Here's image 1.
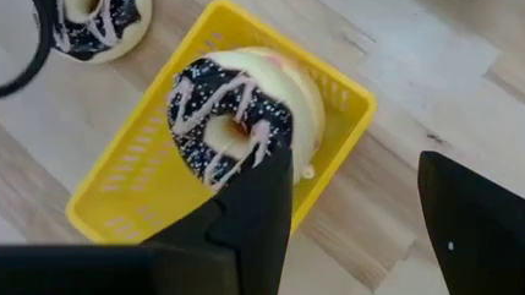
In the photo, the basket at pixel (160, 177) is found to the left of the gripper.
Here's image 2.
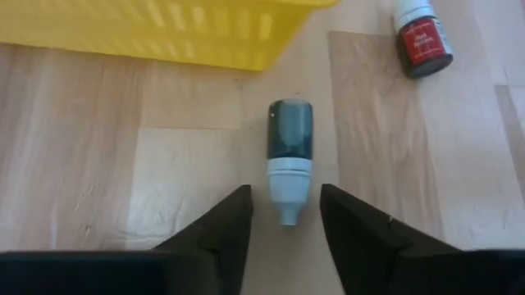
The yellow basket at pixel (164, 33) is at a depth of 9.5 centimetres.
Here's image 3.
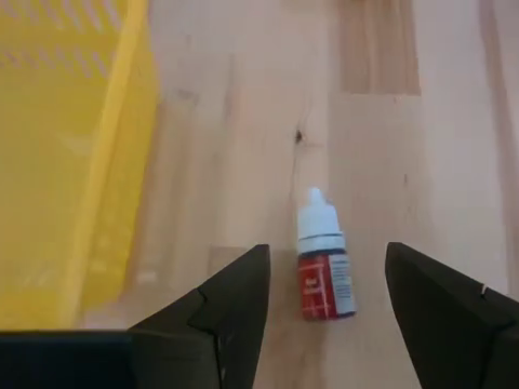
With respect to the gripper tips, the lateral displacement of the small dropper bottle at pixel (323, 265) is 0.2 centimetres left.
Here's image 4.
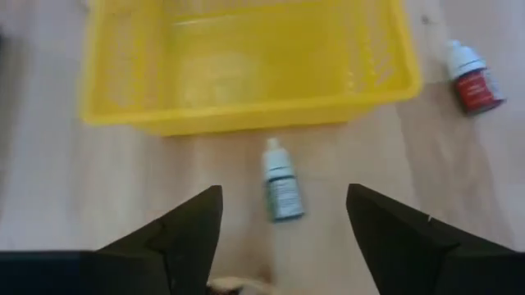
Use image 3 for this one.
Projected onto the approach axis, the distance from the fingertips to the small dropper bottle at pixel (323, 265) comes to 0.9 centimetres.
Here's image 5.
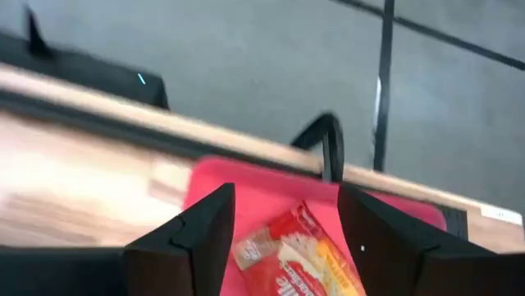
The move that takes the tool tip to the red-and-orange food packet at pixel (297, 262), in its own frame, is 2.4 centimetres right, 14.7 centimetres down and 11.6 centimetres forward.
